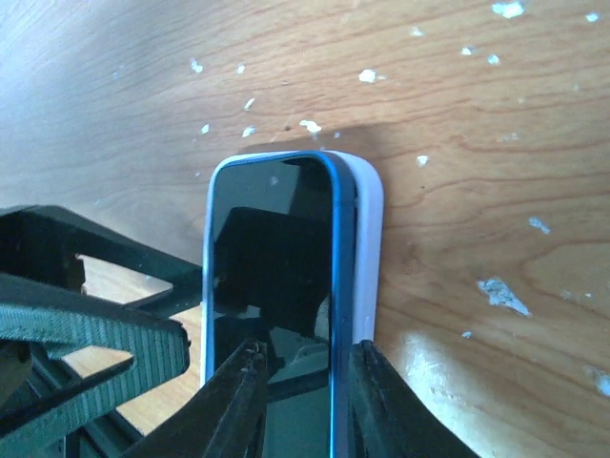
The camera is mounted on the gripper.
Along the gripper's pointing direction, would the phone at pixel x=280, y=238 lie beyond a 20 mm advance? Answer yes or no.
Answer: Yes.
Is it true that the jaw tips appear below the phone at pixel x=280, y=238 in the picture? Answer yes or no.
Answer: Yes.
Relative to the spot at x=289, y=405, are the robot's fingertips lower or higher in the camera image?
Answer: Higher.
